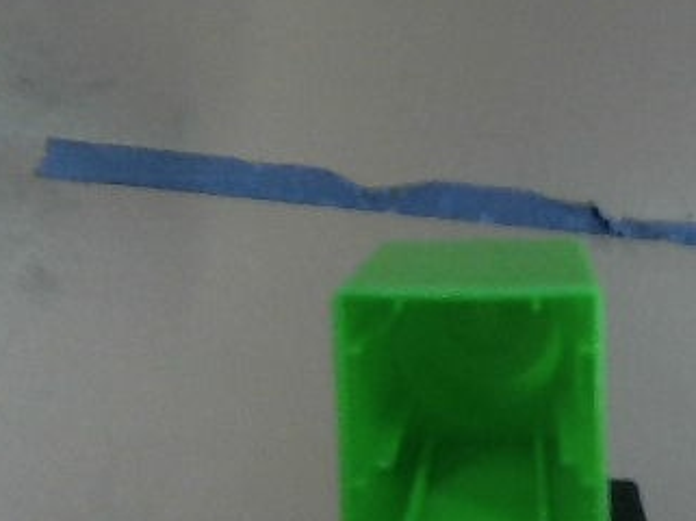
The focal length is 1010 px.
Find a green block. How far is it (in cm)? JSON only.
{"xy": [467, 339], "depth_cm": 16.7}
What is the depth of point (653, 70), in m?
0.272
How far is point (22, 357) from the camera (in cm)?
26.1
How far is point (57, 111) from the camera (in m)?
0.255
